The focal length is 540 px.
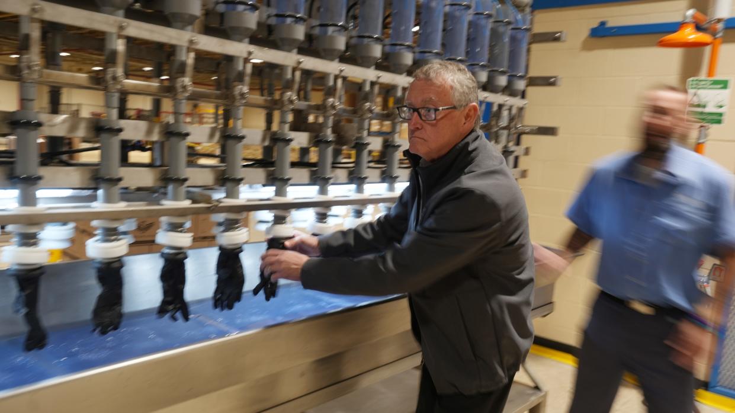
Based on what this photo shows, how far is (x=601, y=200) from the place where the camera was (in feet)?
5.67

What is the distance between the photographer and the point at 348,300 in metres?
1.64

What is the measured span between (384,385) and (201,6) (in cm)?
134

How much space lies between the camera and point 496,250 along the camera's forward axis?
121 centimetres

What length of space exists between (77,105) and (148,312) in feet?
5.37

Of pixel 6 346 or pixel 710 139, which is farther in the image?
pixel 710 139

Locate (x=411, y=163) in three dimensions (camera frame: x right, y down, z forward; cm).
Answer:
(11, -11, 137)

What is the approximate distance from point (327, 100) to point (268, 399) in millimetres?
770

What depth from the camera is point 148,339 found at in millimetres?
1220

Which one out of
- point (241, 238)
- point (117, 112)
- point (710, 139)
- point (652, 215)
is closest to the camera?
point (117, 112)

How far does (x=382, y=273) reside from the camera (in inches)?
45.7

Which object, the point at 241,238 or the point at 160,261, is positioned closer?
the point at 241,238

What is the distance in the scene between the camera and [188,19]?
1128 millimetres

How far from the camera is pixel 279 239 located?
1.42m

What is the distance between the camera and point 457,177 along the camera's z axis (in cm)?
121

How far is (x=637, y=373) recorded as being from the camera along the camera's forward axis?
1551 mm

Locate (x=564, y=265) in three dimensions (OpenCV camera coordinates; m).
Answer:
(0.64, 0.19, 1.76)

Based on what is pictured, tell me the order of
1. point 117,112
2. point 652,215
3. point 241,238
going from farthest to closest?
point 652,215 > point 241,238 > point 117,112

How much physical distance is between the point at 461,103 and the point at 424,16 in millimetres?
680

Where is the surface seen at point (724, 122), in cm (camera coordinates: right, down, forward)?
(174, -41, 264)

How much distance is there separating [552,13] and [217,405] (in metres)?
2.82

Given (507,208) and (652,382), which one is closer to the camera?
(507,208)

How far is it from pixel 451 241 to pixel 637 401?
2.09m
